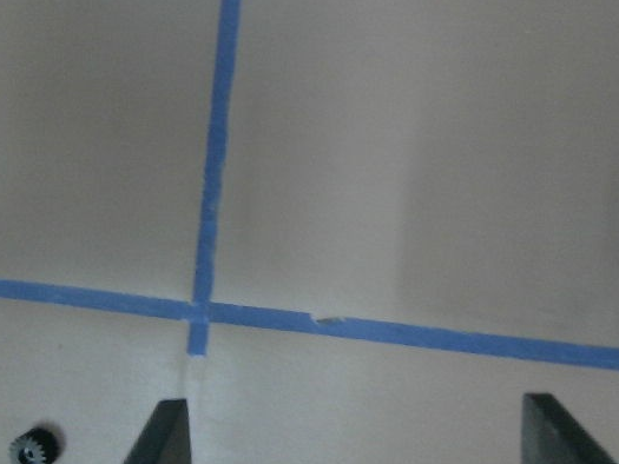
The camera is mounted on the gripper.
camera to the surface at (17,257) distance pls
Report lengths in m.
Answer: 0.285m, roughly.
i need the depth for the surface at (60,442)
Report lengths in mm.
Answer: Estimated at 288mm.
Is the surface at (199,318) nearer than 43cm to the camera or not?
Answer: yes
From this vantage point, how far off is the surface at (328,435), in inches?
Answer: Roughly 10.4in.
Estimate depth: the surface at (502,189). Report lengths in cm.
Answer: Looks like 24.4cm.
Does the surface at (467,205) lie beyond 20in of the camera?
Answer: no
